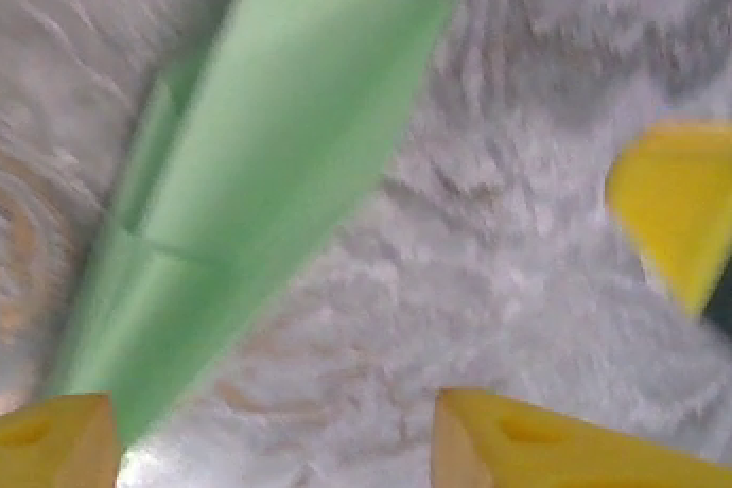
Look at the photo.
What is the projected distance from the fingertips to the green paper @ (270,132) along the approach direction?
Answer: Approximately 0.138 m.
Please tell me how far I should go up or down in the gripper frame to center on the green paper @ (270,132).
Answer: Down 0.029 m.
